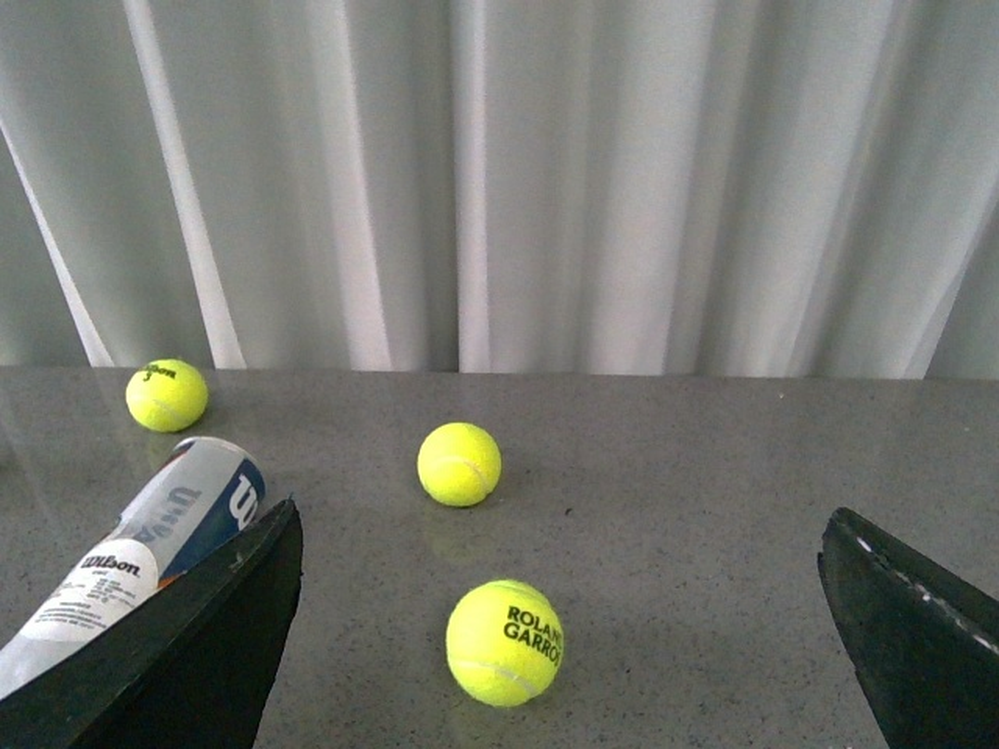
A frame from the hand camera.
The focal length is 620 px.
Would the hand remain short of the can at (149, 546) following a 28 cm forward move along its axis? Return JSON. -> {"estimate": false}
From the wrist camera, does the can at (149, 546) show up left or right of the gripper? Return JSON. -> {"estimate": "left"}
